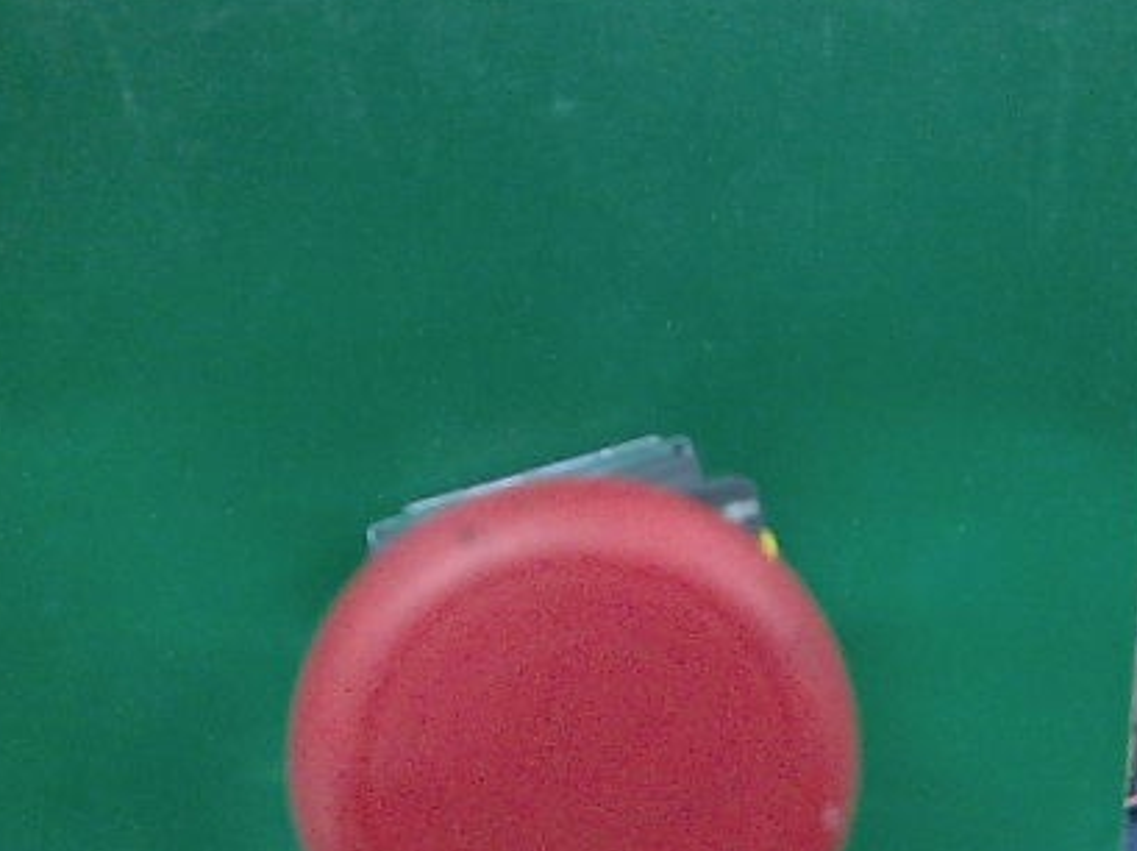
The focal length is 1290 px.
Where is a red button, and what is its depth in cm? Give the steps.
Position in the image: (576, 732)
Edges: (293, 756), (854, 756)
Apparent size = 854 - 293 = 561 px
Actual size: about 6.0 cm
Depth = focal length * actual size / apparent size = 1290 * 6.0 / 561 = 13.8 cm
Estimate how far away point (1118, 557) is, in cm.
16.1
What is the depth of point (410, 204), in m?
0.148
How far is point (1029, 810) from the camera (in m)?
0.166
